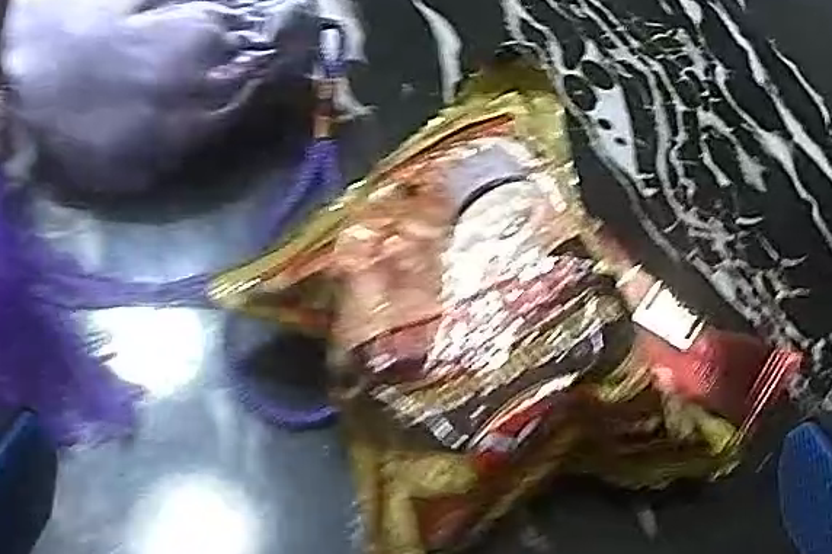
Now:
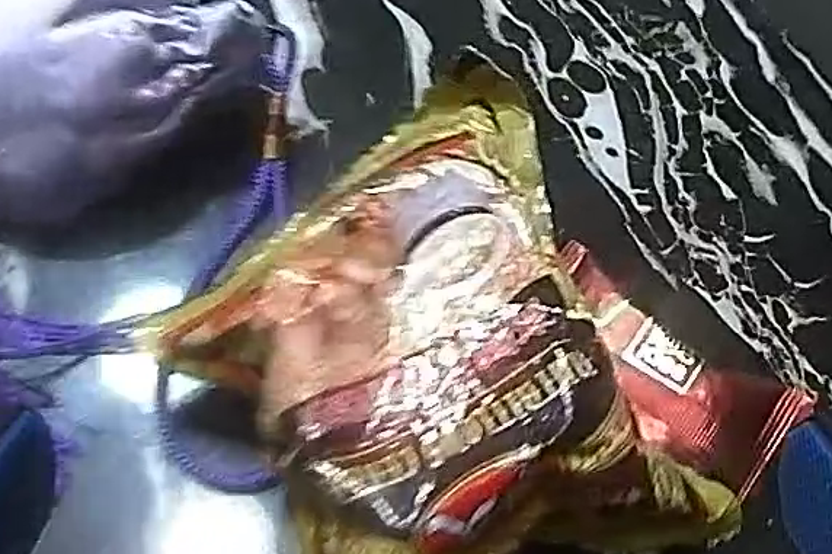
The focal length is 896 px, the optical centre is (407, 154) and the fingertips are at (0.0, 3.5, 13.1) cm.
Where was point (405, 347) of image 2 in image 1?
[458, 293]
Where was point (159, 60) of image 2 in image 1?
[229, 46]
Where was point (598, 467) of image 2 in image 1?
[622, 397]
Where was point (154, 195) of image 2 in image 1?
[210, 172]
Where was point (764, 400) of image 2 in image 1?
[755, 356]
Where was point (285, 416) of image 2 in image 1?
[356, 351]
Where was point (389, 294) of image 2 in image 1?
[443, 249]
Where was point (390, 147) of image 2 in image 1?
[439, 126]
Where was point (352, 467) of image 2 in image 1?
[415, 394]
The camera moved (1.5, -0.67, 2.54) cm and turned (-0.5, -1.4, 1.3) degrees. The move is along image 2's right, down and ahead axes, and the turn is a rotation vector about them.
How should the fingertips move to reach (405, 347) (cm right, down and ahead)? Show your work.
Same point in image 1: (458, 293)
Lens distortion: small
Without the rotation = (458, 293) rotated by (0.5, 1.4, -1.3) degrees = (483, 284)
Parallax in x = 483 - 405 = 78 px
Pixels from centre = 483 - 407 = 76 px
Depth = (focal length × move right - pixels from centre × move ahead) / parallax = (896 × 1.5 - 76 × 2.54) / 78 = (1344 - 193.04) / 78 = 1150.96 / 78 = 14.8 cm
Right of the camera = (x - centre x) × depth / focal length = (405 - 407) × 14.8 / 896 = 0.0 cm
Down from the camera = (y - centre y) × depth / focal length = (347 - 154) × 14.8 / 896 = 3.2 cm
Offset = (right, down, depth) - fingertips = (0.0, 3.2, 14.8) - (0.0, 3.5, 13.1) = (0.0, -0.3, 1.7) cm
Would closing now pinch that exact spot? no
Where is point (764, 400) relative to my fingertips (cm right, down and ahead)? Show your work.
Same point in image 1: (755, 356)
Lens distortion: too large to triangulate
Depth by eye ≈ 17.2 cm
Right of the camera ≈ 7.5 cm
Down from the camera ≈ 5.1 cm
Offset = (right, down, depth) - fingertips = (7.5, 5.1, 17.2) - (0.0, 3.5, 13.1) = (7.5, 1.6, 4.1) cm
Would closing now pinch that exact spot? no
